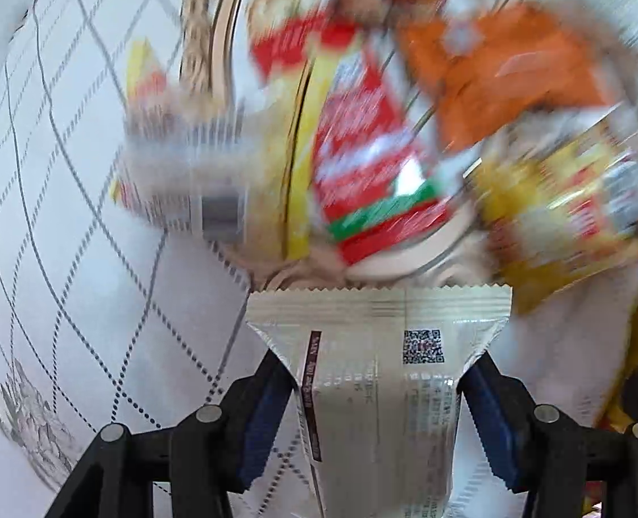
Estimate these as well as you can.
Query: Quick one: the surface at x=183, y=75 nearer the lens than the surface at x=449, y=8? Reply YES or NO.
Result: NO
Query: What's the z-distance of the surface at x=490, y=124 from the camera (inches)?
Result: 5.0
Query: How far off is the surface at x=392, y=438 from whoever took this picture (inches)?
Result: 3.1
Query: Could you check if the surface at x=444, y=205 is closer to the camera than 10 inches? Reply YES or NO.
Result: YES
